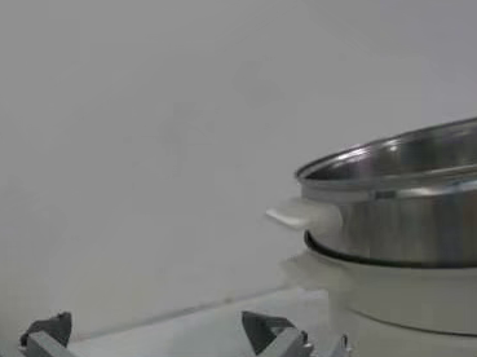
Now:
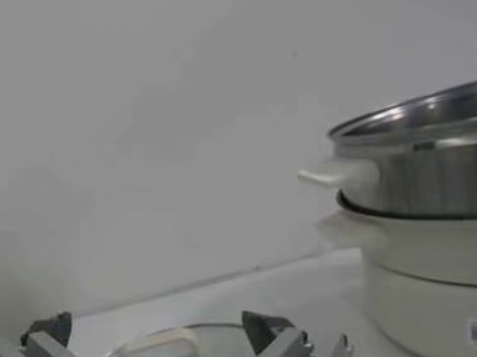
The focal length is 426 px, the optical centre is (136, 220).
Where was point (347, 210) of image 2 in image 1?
[313, 251]
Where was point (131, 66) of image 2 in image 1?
[106, 98]
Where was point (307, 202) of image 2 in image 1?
[277, 235]
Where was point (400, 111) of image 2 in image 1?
[363, 152]
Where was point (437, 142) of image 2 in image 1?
[397, 192]
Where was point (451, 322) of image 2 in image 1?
out of view
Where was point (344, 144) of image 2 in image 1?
[310, 187]
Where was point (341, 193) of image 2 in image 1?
[309, 234]
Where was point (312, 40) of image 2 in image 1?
[282, 79]
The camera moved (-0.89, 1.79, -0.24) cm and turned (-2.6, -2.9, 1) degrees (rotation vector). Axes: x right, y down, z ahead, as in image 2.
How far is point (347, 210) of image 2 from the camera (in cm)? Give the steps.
Match in image 1: (313, 251)
Lens distortion: small
Without the rotation = (313, 251) rotated by (2.6, 2.9, -1) degrees = (339, 229)
Parallax in y = 229 - 210 = 19 px
Pixels from centre = 229 - 220 = 9 px
Depth = (focal length * move down - pixels from centre * move ahead) / parallax = (426 * 1.79 - 9 * (-0.24)) / 19 = (762.54 - (-2.16)) / 19 = 764.7 / 19 = 40.2 cm
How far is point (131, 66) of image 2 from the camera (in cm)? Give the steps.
Match in image 1: (106, 98)
Lens distortion: small
Without the rotation = (106, 98) rotated by (2.6, 2.9, -1) degrees = (125, 77)
Parallax in y = 77 - 66 = 11 px
Pixels from centre = 77 - 220 = -143 px
Depth = (focal length * move down - pixels from centre * move ahead) / parallax = (426 * 1.79 - (-143) * (-0.24)) / 11 = (762.54 - 34.32) / 11 = 728.22 / 11 = 66.2 cm
